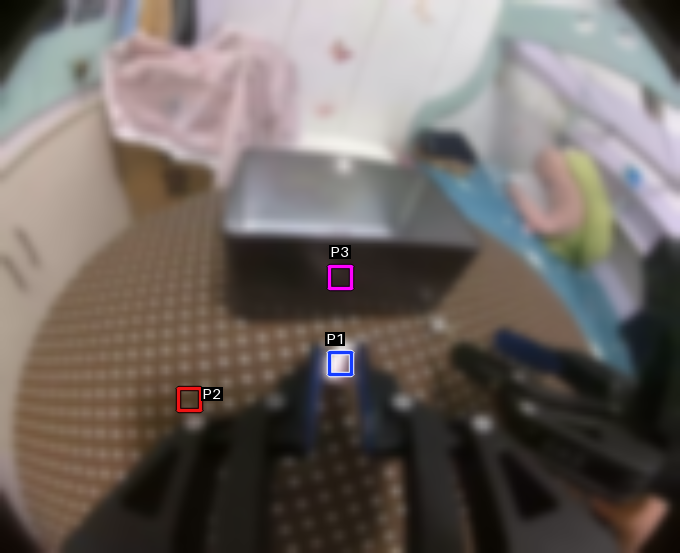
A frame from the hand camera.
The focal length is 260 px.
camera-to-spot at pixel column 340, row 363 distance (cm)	12.5
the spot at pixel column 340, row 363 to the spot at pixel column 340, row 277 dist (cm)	4.3
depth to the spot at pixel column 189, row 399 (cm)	11.3
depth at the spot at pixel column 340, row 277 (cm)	13.2
